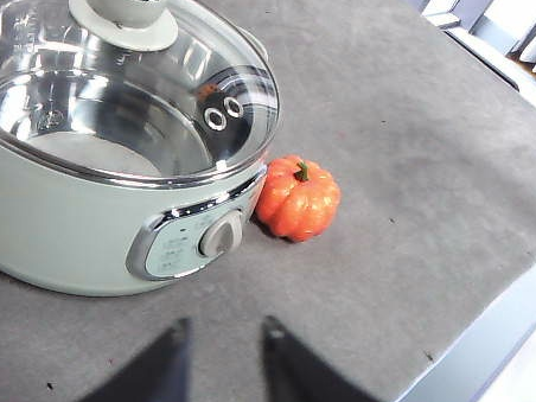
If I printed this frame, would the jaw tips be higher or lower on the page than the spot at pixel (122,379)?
higher
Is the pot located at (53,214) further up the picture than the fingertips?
yes
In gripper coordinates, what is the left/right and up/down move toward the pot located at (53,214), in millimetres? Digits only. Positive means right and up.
-102, -33
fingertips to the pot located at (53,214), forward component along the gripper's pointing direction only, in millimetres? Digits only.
185
